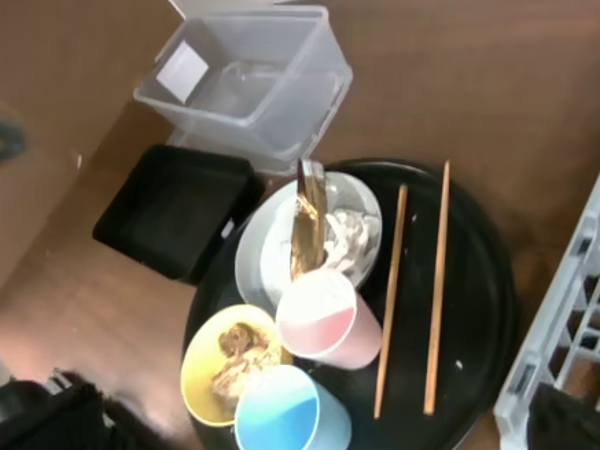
[INFO] Euclidean distance to the pink cup seen at column 324, row 316 from fingertips: 11.9 inches
